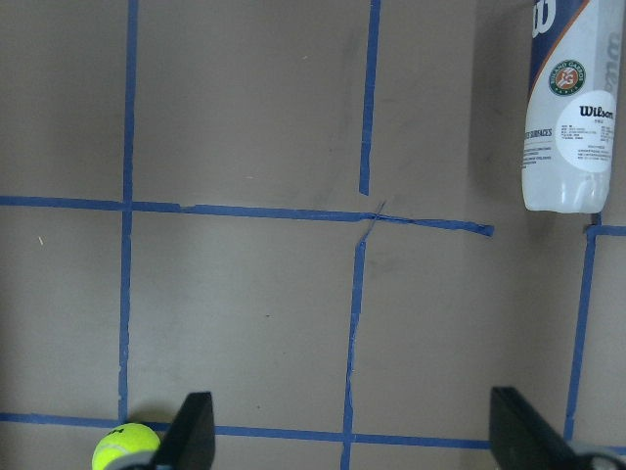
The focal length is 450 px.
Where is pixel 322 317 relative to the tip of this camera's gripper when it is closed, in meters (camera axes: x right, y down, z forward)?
(-0.004, 0.028, 0.320)

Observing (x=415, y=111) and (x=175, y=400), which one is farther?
(x=175, y=400)

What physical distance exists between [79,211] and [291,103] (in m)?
0.247

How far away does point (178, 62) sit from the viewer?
0.457 metres

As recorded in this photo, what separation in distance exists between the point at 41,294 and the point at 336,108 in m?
0.367

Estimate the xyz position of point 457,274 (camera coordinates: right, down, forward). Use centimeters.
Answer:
(14.9, 4.0, 47.5)

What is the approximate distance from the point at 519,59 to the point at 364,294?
0.285 meters

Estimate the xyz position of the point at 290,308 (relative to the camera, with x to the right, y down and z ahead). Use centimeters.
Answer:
(-2.6, 7.6, 48.0)

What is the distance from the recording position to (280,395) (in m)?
0.488

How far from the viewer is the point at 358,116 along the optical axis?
46.1 cm

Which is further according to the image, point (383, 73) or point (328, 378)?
point (328, 378)

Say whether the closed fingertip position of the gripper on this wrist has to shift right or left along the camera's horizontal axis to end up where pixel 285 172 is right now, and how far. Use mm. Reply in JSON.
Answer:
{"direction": "left", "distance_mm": 42}

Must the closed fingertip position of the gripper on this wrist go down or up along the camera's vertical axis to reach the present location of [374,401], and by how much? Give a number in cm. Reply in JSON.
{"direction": "down", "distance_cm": 12.0}

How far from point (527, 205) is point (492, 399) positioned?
0.326 m

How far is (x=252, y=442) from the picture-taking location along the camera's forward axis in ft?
1.621

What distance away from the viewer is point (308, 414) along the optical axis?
49.0 cm

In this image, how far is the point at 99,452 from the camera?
0.441m

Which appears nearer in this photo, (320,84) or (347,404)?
(320,84)

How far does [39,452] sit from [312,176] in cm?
42.6

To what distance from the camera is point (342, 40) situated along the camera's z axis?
454mm

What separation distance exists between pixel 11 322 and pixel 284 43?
1.347 feet

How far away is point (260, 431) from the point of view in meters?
0.492

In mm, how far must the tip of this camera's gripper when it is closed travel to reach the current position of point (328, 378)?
339

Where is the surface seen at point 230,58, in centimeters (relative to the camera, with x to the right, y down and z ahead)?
(-8.4, -17.9, 45.7)

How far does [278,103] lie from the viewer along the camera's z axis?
460mm
